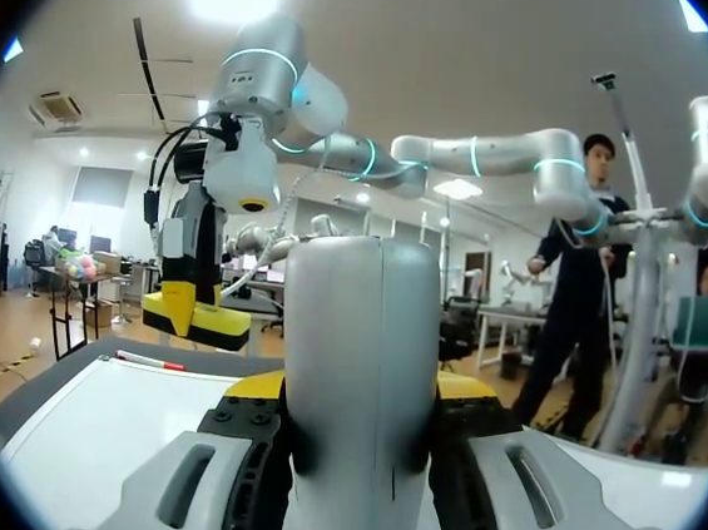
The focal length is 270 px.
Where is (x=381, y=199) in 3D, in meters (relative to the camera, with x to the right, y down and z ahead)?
(0.500, -1.191, 4.741)

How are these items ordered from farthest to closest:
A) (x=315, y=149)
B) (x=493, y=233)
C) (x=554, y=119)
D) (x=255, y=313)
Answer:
(x=493, y=233) > (x=554, y=119) > (x=255, y=313) > (x=315, y=149)

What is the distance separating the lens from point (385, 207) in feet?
16.111

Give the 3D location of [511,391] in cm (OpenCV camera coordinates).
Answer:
(156.3, 128.1, 209.7)

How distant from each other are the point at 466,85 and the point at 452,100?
25.4 cm

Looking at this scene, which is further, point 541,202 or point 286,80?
point 541,202

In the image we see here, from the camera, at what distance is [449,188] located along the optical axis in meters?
3.915

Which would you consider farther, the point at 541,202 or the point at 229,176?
the point at 541,202

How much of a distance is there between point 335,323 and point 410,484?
67 mm

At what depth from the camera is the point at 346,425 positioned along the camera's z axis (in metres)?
0.068

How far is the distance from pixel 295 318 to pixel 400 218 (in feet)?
16.981

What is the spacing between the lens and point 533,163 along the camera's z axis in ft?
1.444

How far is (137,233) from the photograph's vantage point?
339.3 cm

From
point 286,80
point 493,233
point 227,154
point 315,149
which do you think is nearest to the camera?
point 227,154

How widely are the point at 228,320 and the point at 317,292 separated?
177mm

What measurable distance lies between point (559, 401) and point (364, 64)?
11.133ft

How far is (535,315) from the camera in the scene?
2.565 m

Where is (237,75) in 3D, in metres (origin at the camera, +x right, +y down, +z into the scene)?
(-0.122, -0.192, 0.201)

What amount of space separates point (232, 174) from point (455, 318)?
7.716 feet

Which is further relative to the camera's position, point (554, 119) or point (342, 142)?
point (554, 119)

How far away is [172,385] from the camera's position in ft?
0.939

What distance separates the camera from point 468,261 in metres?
5.147

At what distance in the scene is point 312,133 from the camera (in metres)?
0.338
